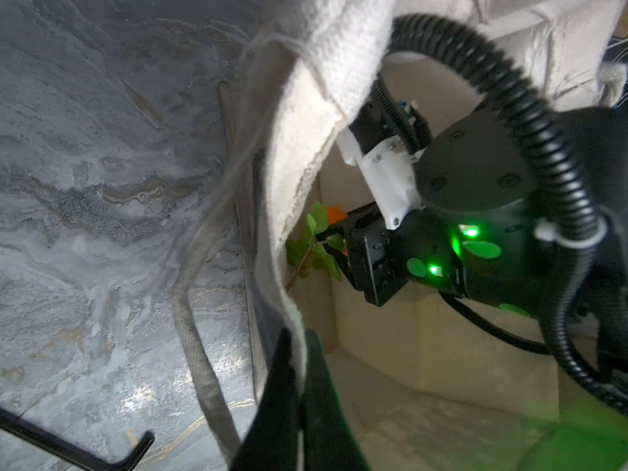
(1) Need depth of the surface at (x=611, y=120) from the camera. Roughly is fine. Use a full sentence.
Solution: Along the camera's viewing axis, the surface at (x=611, y=120) is 3 in out.
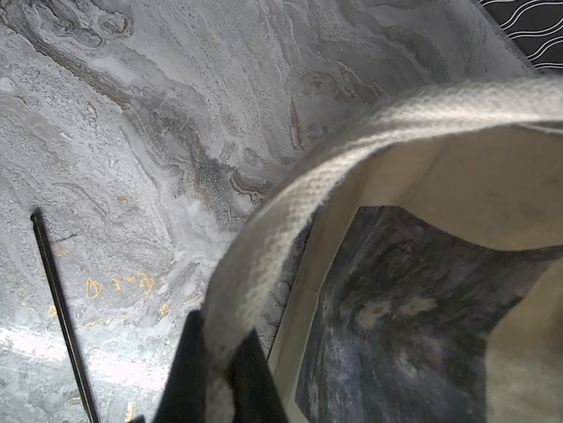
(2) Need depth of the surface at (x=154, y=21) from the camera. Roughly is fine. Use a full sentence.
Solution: Along the camera's viewing axis, the surface at (x=154, y=21) is 10 in out.
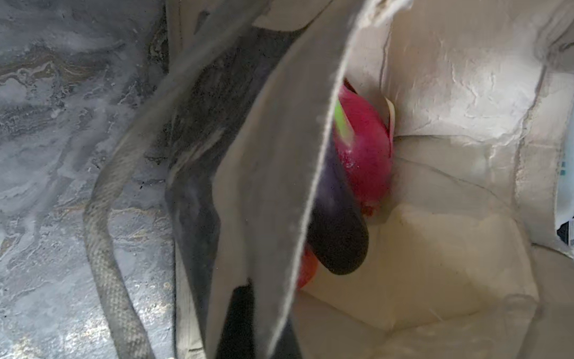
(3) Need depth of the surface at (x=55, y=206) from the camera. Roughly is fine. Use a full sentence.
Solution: Along the camera's viewing axis, the surface at (x=55, y=206) is 10 in out.
